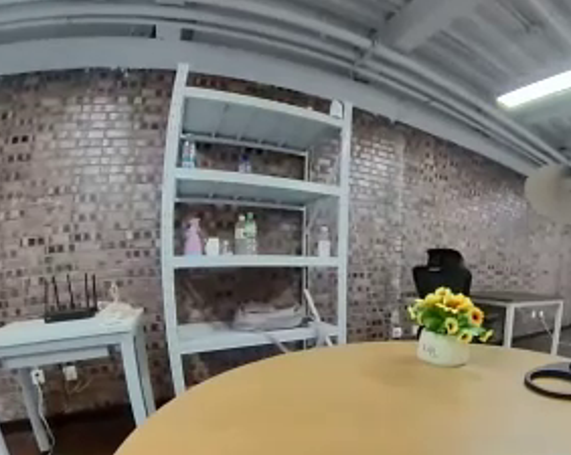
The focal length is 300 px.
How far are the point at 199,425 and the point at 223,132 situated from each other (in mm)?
2172

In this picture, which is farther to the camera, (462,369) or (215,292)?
(215,292)

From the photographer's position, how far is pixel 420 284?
7.455ft

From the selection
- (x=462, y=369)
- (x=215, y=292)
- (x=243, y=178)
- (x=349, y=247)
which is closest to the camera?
(x=462, y=369)

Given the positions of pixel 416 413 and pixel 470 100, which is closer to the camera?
pixel 416 413

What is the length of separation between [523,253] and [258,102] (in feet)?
13.043

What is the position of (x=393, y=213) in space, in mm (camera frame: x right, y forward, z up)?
(1012, 2891, 170)

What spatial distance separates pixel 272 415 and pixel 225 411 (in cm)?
8.2

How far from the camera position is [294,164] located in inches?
103.90

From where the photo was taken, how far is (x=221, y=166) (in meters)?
2.478

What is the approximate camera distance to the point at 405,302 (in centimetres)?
281.8

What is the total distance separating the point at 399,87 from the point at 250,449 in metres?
3.020

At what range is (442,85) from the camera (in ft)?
8.630

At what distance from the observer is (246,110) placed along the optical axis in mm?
1919

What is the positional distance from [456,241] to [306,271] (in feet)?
6.044

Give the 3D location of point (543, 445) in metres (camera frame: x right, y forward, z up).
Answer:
(0.325, 0.229, -0.273)

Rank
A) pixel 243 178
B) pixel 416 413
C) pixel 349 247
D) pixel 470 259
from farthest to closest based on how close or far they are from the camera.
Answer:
pixel 470 259 → pixel 349 247 → pixel 243 178 → pixel 416 413

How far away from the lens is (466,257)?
314.4 centimetres

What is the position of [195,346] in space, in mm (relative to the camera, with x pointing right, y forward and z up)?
(-505, 1605, -598)

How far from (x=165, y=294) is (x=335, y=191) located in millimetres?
1120

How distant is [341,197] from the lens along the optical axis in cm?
197.5

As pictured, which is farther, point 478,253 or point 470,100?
point 478,253

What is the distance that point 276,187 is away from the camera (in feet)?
6.113
